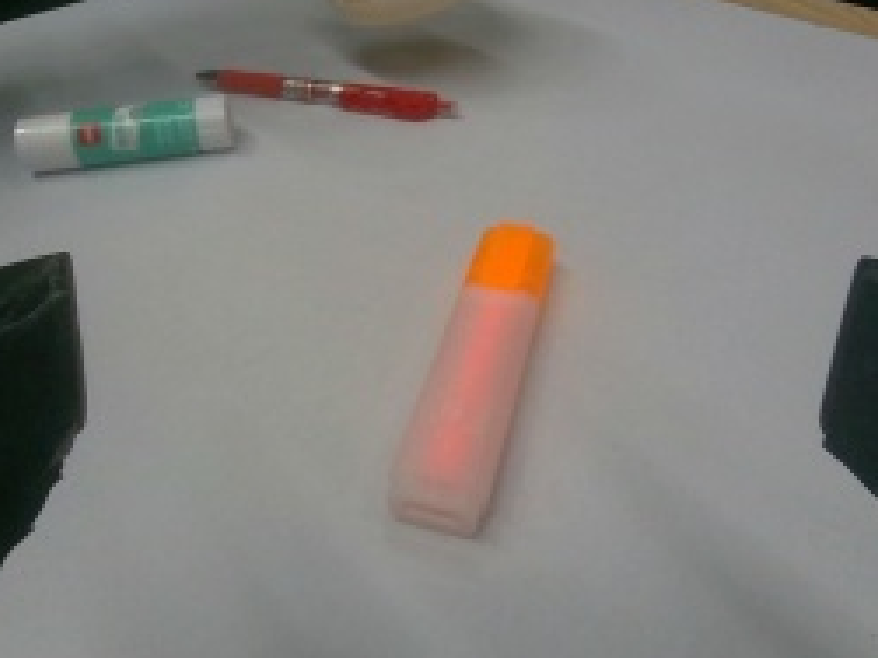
how far between the orange highlighter at <449, 460> and the red pen at <397, 103>
Measure in m.
Answer: 0.216 m
I want the one farther from the camera, the orange highlighter at <449, 460> or the red pen at <397, 103>.
Answer: The red pen
What would you say the width of the orange highlighter at <449, 460> is, in m?
Answer: 0.025 m
